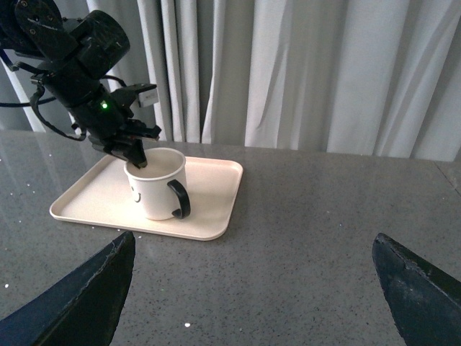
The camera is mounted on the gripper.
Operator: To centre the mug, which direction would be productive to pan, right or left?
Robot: left
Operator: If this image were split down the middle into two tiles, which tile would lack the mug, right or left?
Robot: right
